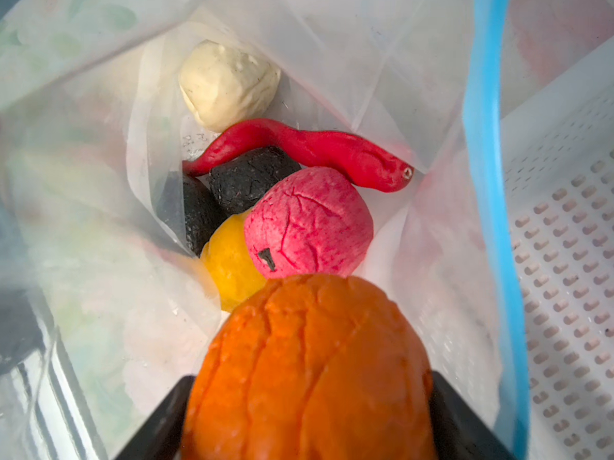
How far does the hand need to go straight ahead to be even with the cream ball at (x=227, y=83) (meters)?

Roughly 0.212m ahead of the tips.

Looking at this frame, how far are the fingertips from the orange ball at (x=310, y=378) (meters)?

0.029m away.

Would you need to slide right to line up with the cream ball at (x=227, y=83)?

no

